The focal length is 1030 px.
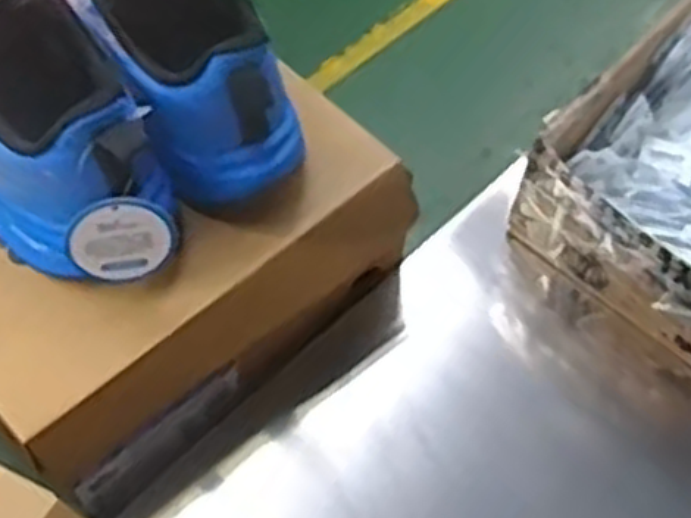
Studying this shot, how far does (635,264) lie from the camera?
564 mm

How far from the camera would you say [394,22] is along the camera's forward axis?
78.5cm

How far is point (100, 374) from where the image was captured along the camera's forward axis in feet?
1.617

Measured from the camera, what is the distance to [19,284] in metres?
0.522

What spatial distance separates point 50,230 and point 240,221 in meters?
0.098

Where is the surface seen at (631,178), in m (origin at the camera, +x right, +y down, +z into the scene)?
(0.173, -0.049, 0.610)

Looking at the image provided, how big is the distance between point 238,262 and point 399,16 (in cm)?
33.5

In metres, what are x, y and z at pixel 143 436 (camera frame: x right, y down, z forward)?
(-0.107, 0.094, 0.561)

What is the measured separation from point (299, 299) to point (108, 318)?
0.104m

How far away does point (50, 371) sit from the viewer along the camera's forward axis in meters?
0.496

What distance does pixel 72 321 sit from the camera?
0.513 metres

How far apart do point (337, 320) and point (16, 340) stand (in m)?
0.189

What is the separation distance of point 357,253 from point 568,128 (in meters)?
0.141

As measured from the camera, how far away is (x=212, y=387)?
0.580m

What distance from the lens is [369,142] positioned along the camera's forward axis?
572 mm

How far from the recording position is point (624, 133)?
613 millimetres

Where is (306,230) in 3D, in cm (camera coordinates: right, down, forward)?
(-2.0, -1.5, 54.0)

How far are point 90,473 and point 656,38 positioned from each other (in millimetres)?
408
